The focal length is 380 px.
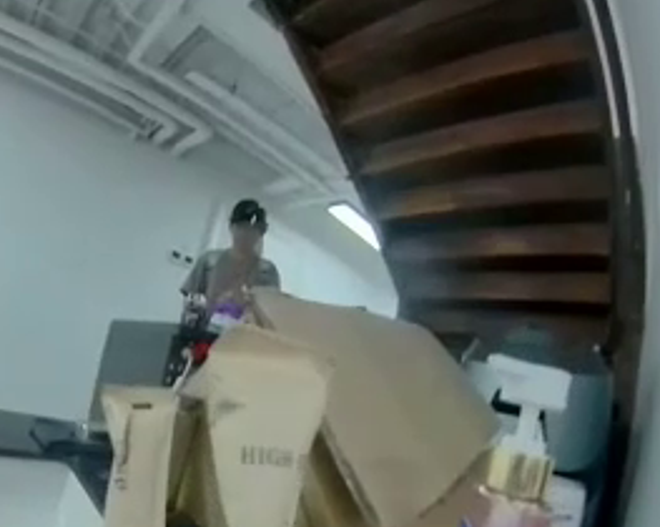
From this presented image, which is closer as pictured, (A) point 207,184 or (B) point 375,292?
(A) point 207,184

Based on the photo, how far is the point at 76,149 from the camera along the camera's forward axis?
2118 millimetres

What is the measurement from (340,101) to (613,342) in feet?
6.234

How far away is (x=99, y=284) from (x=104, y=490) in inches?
82.78

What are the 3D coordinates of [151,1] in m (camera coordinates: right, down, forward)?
(-0.872, -1.453, 1.773)

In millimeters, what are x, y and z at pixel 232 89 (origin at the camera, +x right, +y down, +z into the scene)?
(-568, -1097, 2276)

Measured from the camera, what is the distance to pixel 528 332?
121.5 cm

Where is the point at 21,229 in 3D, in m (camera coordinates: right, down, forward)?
(-1.782, -0.286, 1.818)

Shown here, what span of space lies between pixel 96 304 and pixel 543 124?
2589 mm

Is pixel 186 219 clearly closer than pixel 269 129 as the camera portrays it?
No

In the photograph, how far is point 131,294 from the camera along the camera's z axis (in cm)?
233.7

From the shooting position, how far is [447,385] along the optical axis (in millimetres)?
596

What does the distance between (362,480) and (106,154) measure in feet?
8.749

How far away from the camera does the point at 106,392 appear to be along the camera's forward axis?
0.630 feet

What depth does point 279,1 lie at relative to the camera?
5.724 feet

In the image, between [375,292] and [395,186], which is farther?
[375,292]

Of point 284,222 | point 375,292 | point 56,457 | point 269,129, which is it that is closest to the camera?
point 56,457

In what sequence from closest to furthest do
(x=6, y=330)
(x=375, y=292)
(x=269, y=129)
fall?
(x=6, y=330)
(x=269, y=129)
(x=375, y=292)

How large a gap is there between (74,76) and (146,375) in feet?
6.480

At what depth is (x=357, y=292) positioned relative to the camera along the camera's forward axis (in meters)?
4.190

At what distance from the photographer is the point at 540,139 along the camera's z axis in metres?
1.576

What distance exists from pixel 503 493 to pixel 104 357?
1266mm

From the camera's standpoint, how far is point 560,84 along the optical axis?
1.464 meters
